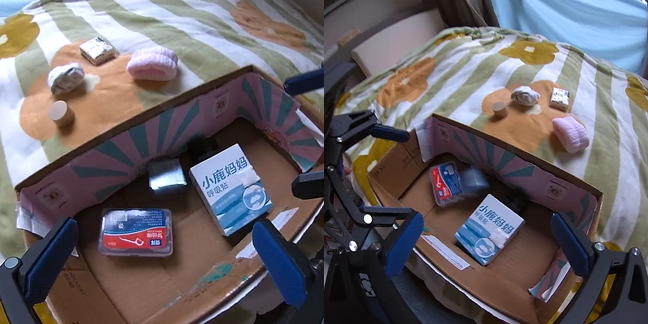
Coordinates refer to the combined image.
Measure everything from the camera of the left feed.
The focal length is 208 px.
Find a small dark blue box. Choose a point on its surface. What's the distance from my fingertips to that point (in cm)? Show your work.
Where the fingertips would meet: pixel (162, 224), depth ≈ 13.1 cm
Small dark blue box: pixel (167, 174), depth ≈ 23.8 cm
Forward = object depth - fingertip depth = 23.8 - 13.1 = 10.7 cm
Right of the fingertips ≈ 0.6 cm
Down from the fingertips ≈ -3.0 cm
Straight-line distance = sqrt(forward^2 + right^2 + down^2) = sqrt(10.7^2 + 0.6^2 + (-3.0)^2) = 11.1 cm
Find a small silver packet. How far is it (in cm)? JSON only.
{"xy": [97, 49], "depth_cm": 34.8}
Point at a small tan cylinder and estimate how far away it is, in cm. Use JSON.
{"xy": [60, 112], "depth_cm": 27.7}
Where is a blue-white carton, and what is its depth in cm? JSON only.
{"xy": [232, 188], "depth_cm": 22.7}
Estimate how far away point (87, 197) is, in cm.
23.1
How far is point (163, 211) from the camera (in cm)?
22.4
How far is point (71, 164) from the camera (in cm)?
18.5
